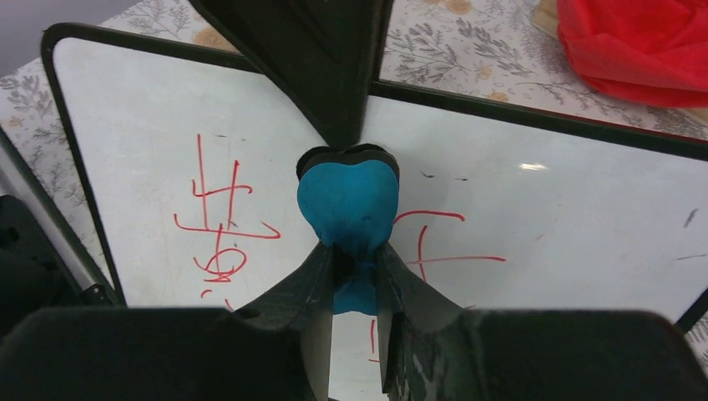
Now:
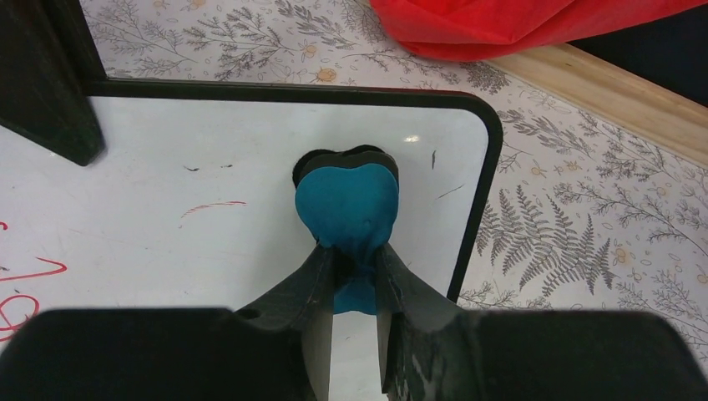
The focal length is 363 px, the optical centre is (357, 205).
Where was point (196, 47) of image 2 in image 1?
hidden
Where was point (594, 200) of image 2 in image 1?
out of view
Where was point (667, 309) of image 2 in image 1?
out of view
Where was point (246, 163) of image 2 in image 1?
[490, 182]
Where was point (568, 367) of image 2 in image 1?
on the gripper
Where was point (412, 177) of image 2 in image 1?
[655, 230]
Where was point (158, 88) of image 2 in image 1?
[444, 100]
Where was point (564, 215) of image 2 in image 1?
out of view
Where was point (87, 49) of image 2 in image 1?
moved
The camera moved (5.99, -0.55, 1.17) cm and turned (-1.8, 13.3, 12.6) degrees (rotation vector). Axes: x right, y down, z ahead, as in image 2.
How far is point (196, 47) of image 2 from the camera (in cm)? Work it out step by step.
Same point in image 1: hidden, so can't triangulate
Depth by eye ~ 37.0 cm
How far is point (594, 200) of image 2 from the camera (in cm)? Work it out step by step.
Same point in image 1: out of view, so can't triangulate
Depth by eye ~ 35.1 cm
